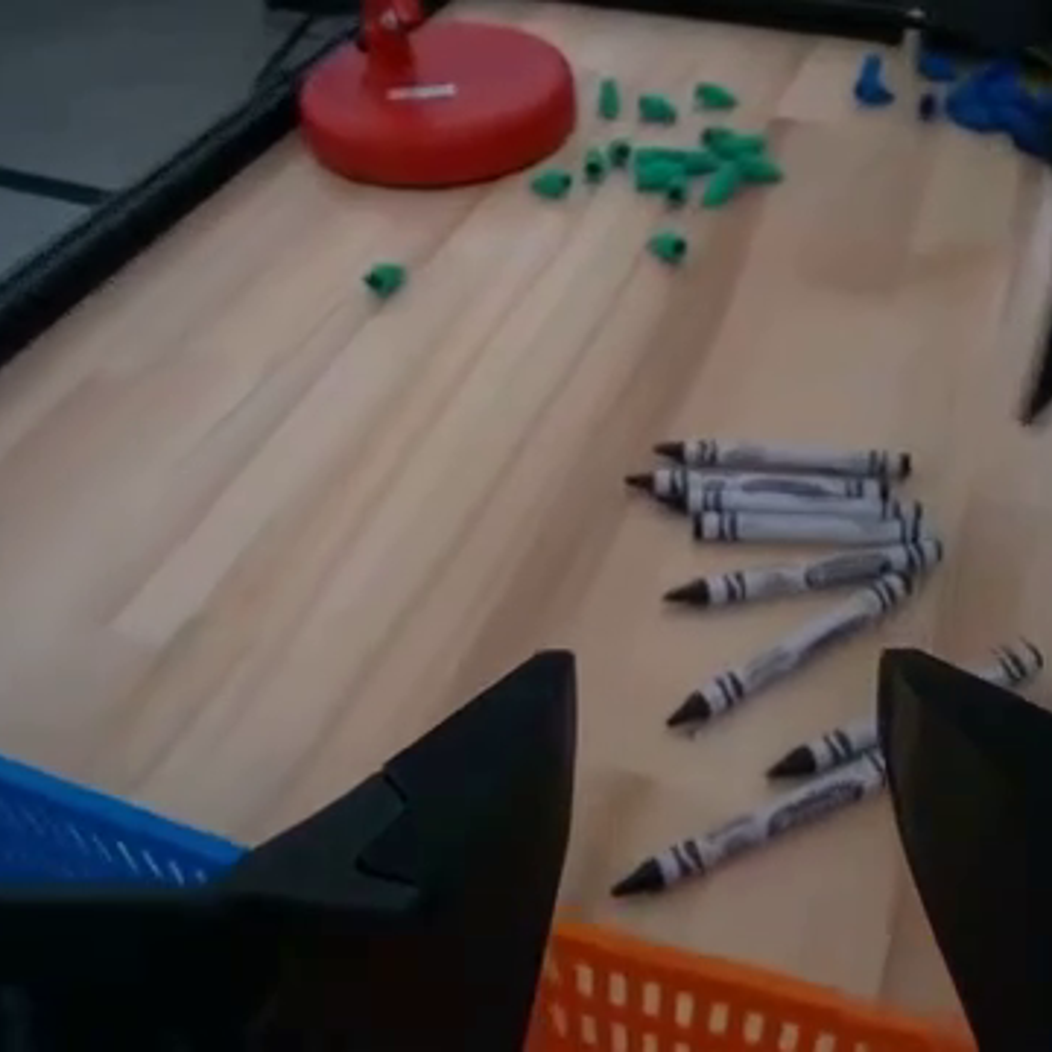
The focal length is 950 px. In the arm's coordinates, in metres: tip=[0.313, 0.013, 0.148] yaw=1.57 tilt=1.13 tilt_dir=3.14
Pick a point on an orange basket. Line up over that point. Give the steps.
Orange basket: at (635, 995)
Spot straight below the gripper: (705, 997)
Gap right in the image ≈ -0.014 m
Gap up in the image ≈ 0.005 m
Image right, in the arm's axes = (cos(yaw), sin(yaw)) = (cos(1.57), sin(1.57)) = (0.001, 1.000)
Image up, in the arm's axes = (-sin(yaw), cos(yaw)) = (-1.000, 0.001)
Move = gap right × image right + gap up × image up = -0.014 × (0.001, 1.000) + 0.005 × (-1.000, 0.001) = (-0.005, -0.014) m
Target = tip + move = (0.313, 0.013) + (-0.005, -0.014) = (0.308, -0.001) m
Length of the move = √((-0.005)² + (-0.014)²) = 0.015 m
Lined up already (within 0.02 m)? 0.015 < 0.02, so yes
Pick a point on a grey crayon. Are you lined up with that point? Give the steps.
Grey crayon: at (764, 670)
Spot straight below the gripper: (705, 997)
Gap right in the image ≈ 0.023 m
Gap up in the image ≈ 0.109 m
Image right, in the arm's axes = (cos(yaw), sin(yaw)) = (cos(1.57), sin(1.57)) = (0.001, 1.000)
Image up, in the arm's axes = (-sin(yaw), cos(yaw)) = (-1.000, 0.001)
Move = gap right × image right + gap up × image up = 0.023 × (0.001, 1.000) + 0.109 × (-1.000, 0.001) = (-0.109, 0.023) m
Target = tip + move = (0.313, 0.013) + (-0.109, 0.023) = (0.204, 0.036) m
Length of the move = √((-0.109)² + 0.023²) = 0.111 m
Lined up (within 0.02 m)? 0.111 ≥ 0.02, so no
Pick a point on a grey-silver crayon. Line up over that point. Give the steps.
Grey-silver crayon: at (752, 527)
Spot straight below the gripper: (705, 997)
Gap right in the image ≈ 0.022 m
Gap up in the image ≈ 0.166 m
Image right, in the arm's axes = (cos(yaw), sin(yaw)) = (cos(1.57), sin(1.57)) = (0.001, 1.000)
Image up, in the arm's axes = (-sin(yaw), cos(yaw)) = (-1.000, 0.001)
Move = gap right × image right + gap up × image up = 0.022 × (0.001, 1.000) + 0.166 × (-1.000, 0.001) = (-0.166, 0.022) m
Target = tip + move = (0.313, 0.013) + (-0.166, 0.022) = (0.147, 0.035) m
Length of the move = √((-0.166)² + 0.022²) = 0.167 m
Lined up already (within 0.02 m)? 0.167 ≥ 0.02, so no
